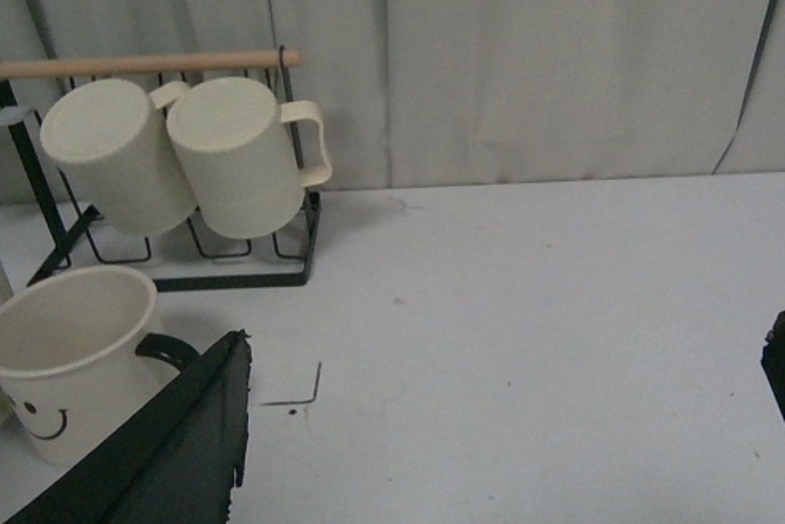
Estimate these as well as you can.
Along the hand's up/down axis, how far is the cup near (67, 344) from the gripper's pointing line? 21.8 centimeters down
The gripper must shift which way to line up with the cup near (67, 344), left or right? Left
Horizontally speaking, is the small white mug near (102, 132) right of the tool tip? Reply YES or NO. NO
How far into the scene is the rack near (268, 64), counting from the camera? 48.0 centimeters
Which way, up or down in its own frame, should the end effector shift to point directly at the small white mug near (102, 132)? Down
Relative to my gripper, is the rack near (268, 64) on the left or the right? Left
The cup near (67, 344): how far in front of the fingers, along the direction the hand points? 22.4 centimeters
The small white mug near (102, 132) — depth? 41.9 centimeters
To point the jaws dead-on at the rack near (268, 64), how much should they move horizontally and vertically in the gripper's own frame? 13.2 centimeters left, 8.7 centimeters down
